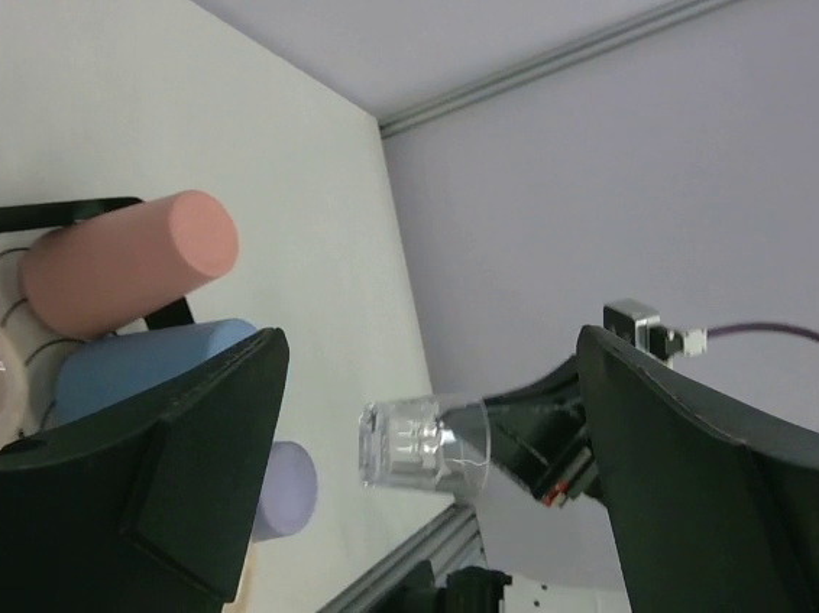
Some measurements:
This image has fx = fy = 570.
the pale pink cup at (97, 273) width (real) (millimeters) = 73
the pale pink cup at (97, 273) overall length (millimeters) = 147
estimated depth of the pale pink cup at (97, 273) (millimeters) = 367
